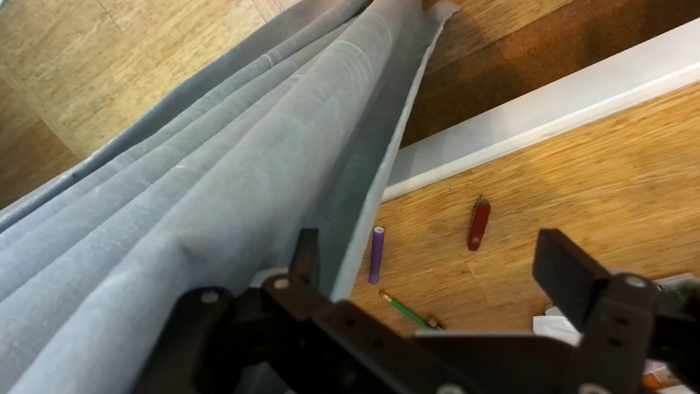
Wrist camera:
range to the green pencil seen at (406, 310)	750 millimetres
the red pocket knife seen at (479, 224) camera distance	606 millimetres
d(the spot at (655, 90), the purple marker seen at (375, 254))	439 millimetres
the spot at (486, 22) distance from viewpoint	1125 millimetres
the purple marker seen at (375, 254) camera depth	679 millimetres
